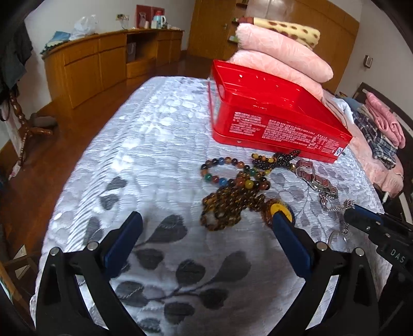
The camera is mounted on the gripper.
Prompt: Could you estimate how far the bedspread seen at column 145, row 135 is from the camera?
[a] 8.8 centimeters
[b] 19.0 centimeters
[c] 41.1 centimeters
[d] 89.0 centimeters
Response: [b]

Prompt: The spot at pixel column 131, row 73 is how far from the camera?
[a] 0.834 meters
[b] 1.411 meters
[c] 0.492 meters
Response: [b]

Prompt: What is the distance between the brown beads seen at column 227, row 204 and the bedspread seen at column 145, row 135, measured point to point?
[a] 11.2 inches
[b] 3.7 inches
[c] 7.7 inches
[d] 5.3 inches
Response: [d]

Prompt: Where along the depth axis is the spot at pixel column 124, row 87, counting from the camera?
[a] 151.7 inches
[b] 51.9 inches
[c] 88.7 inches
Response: [b]

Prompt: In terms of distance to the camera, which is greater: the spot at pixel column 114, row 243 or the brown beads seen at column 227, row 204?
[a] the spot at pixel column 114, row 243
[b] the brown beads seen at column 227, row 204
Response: [b]

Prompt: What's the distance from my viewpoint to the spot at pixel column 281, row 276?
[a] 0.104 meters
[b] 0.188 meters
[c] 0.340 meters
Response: [a]

